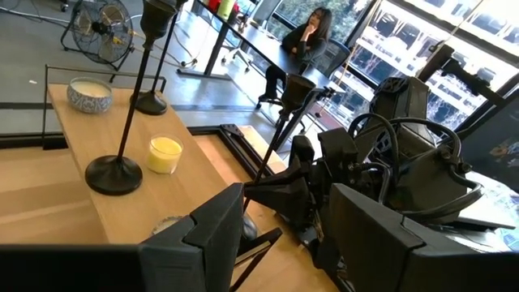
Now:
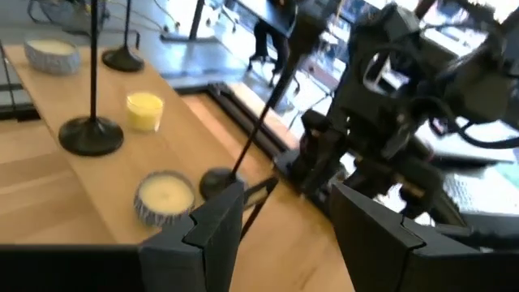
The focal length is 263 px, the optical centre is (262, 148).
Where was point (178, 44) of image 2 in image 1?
[193, 78]
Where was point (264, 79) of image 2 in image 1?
[271, 118]
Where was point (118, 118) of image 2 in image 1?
[140, 159]
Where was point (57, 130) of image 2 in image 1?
[84, 168]
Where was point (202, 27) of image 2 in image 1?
[217, 65]
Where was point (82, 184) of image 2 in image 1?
[101, 222]
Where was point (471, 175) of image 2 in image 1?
[471, 238]
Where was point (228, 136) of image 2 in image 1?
[234, 178]
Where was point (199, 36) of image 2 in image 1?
[213, 73]
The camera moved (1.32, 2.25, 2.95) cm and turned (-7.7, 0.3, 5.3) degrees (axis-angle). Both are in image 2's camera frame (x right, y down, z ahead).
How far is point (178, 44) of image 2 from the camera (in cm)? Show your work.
In image 1: (193, 78)
Lens distortion: small
With the camera's turn undone = (193, 78) rotated by (7.7, -0.3, -5.3) degrees = (180, 46)
Parallax in x = 180 - 178 = 2 px, too small to triangulate
Depth by eye: about 282.3 cm
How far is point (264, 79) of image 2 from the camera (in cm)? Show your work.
In image 1: (271, 118)
Lens distortion: small
With the camera's turn undone = (271, 118) rotated by (7.7, -0.3, -5.3) degrees = (265, 81)
Parallax in y = 81 - 79 = 2 px, too small to triangulate
Depth by eye: about 304.9 cm
